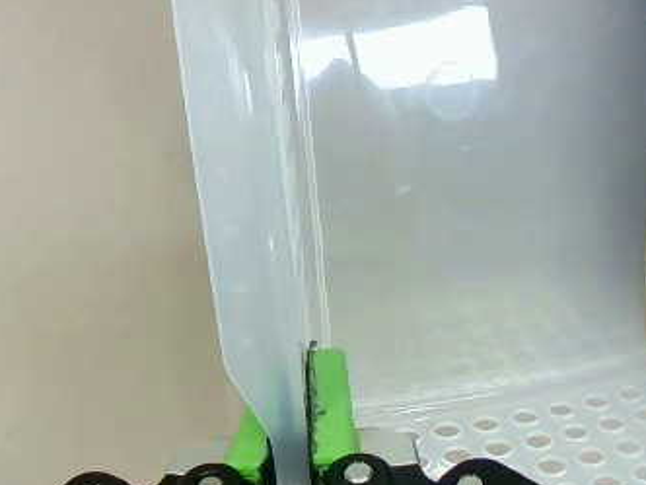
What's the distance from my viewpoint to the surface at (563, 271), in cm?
23.2 cm
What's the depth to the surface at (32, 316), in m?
0.255 m
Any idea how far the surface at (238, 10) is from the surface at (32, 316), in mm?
188 mm
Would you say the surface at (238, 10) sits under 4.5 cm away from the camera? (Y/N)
N
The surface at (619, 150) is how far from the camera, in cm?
21.9 cm
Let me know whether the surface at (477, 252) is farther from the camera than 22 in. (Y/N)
N
